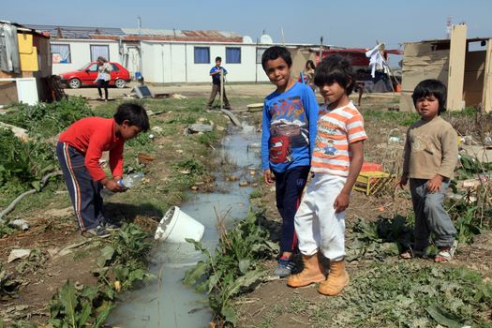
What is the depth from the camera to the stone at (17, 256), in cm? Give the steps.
Edges: (7, 257), (30, 250)
Real span parallel to the image plane: about 20.6 cm
Span in the image = sqrt((30 - 7)^2 + (257 - 250)^2) = 24 px
Focal length: about 440 px
Depth = focal length * real span / span in the image = 440 * 20.6 / 24 = 377.7 cm
